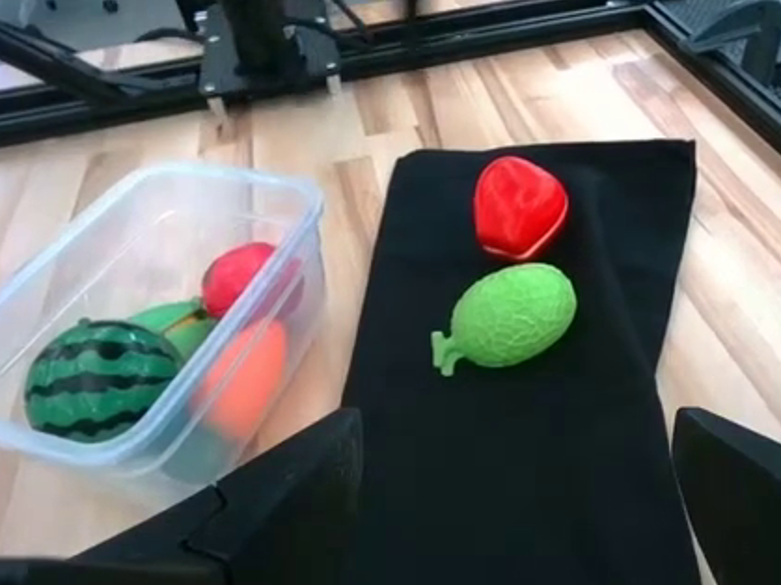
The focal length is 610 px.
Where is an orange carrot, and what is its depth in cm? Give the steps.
Position in the image: (252, 379)
Edges: (218, 425), (280, 323)
Apparent size = √((280 − 218)² + (425 − 323)²) = 119 px
True size ≈ 5.7 cm
Depth = focal length × true size ÷ apparent size = 610 × 5.7 ÷ 119 = 29.2 cm
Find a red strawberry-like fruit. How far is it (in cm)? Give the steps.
Position in the image: (519, 202)
Edges: (498, 257), (535, 165)
Apparent size = √((535 − 498)² + (257 − 165)²) = 99 px
True size ≈ 5.8 cm
Depth = focal length × true size ÷ apparent size = 610 × 5.8 ÷ 99 = 35.7 cm
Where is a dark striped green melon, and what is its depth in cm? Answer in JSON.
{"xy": [101, 377], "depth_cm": 24.4}
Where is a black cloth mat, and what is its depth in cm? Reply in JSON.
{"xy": [513, 453], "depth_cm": 28.8}
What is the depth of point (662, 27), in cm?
56.7
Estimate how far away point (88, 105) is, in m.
0.530
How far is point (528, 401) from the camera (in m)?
0.305
